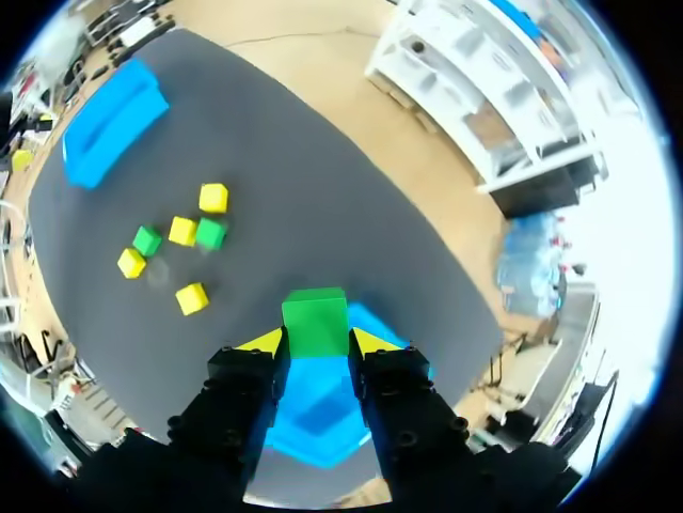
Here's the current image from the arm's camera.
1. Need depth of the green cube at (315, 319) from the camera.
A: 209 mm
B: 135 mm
B
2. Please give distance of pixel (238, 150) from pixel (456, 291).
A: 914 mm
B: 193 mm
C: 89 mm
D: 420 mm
D
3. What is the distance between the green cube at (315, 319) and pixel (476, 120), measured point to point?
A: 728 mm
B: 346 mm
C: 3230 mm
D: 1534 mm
D
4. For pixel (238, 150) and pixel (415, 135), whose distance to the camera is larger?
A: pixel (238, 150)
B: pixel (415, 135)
B
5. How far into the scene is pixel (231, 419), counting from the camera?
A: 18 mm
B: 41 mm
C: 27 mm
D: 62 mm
D
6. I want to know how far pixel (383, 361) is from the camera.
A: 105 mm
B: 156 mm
A
